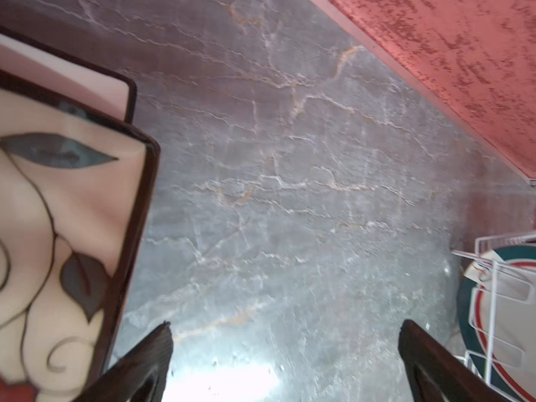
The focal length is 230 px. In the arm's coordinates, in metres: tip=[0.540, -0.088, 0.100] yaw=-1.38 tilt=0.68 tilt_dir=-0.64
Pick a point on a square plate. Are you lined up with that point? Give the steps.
Square plate: pixel (30, 230)
Going straight down, the gripper lands at: (221, 274)
Error right in the image ≈ -0.089 m
Error up in the image ≈ 0.040 m
Image right, in the arm's axes = (cos(yaw), sin(yaw)) = (cos(-1.38), sin(-1.38)) = (0.190, -0.982)
Image up, in the arm's axes = (-sin(yaw), cos(yaw)) = (0.982, 0.190)
Move = error right × image right + error up × image up = -0.089 × (0.190, -0.982) + 0.040 × (0.982, 0.190) = (0.022, 0.095) m
Goal = tip + move = (0.540, -0.088) + (0.022, 0.095) = (0.562, 0.007) m
Length of the move = √(0.022² + 0.095²) = 0.098 m
Lined up (within 0.02 m)? 0.098 ≥ 0.02, so no
